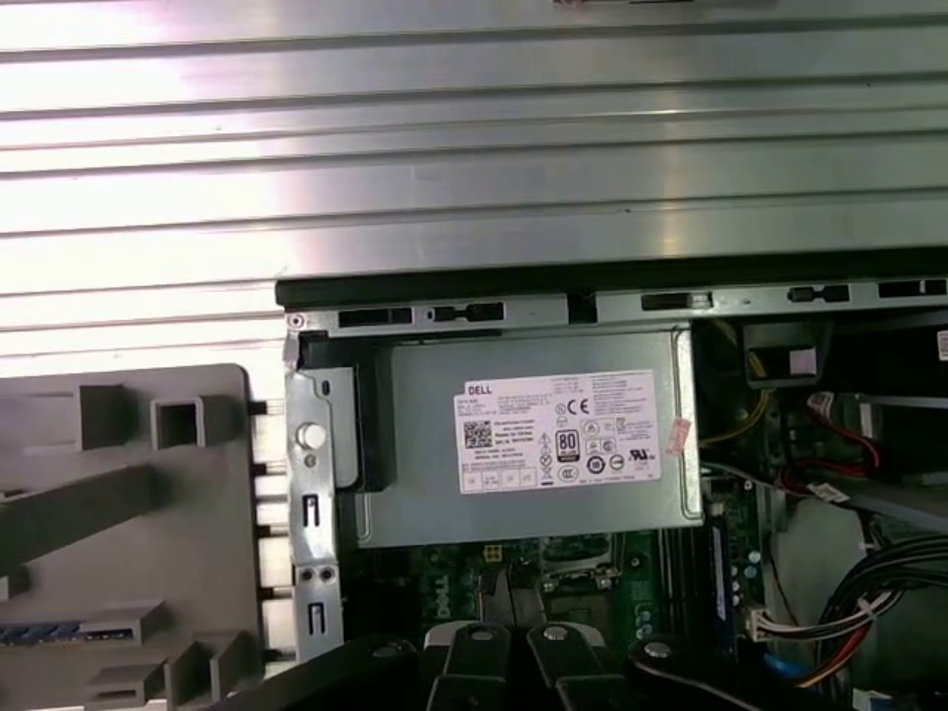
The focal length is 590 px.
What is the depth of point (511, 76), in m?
0.391
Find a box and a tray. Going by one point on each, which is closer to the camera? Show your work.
Box: at (519, 446), depth: about 22.4 cm
Tray: at (120, 519), depth: about 34.0 cm
Compare the depths: 22.4 < 34.0
Answer: box
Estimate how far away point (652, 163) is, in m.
0.392
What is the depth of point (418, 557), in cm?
36.1
